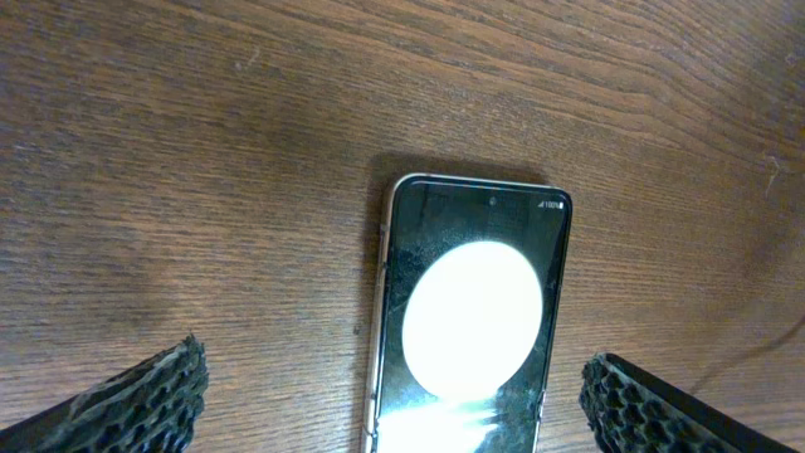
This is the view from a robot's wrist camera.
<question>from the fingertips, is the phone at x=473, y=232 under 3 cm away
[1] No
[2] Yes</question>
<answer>[1] No</answer>
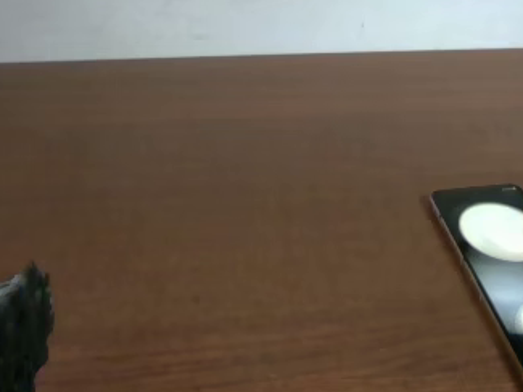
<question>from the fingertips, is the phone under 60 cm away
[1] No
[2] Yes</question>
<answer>[2] Yes</answer>
